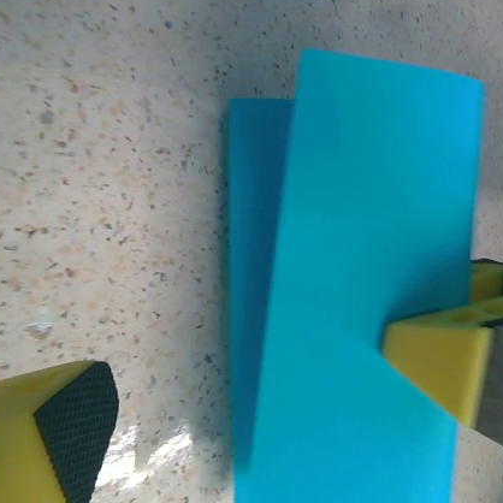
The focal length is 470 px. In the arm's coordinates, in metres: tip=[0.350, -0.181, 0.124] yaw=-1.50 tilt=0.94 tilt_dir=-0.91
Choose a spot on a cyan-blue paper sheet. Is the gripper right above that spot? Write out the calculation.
Cyan-blue paper sheet: pixel (353, 177)
Spot straight below the gripper: (87, 305)
Offset right in the image ~ 0.065 m
Offset up in the image ~ 0.046 m
Image right, in the arm's axes = (cos(yaw), sin(yaw)) = (cos(-1.50), sin(-1.50)) = (0.071, -0.997)
Image up, in the arm's axes = (-sin(yaw), cos(yaw)) = (0.997, 0.071)
Move = offset right * image right + offset up * image up = 0.065 * (0.071, -0.997) + 0.046 * (0.997, 0.071) = (0.050, -0.062) m
Goal = tip + move = (0.350, -0.181) + (0.050, -0.062) = (0.400, -0.243) m
Distance to move = sqrt(0.050**2 + (-0.062)**2) = 0.080 m
Lined up (within 0.02 m)? 0.080 >= 0.02, so no
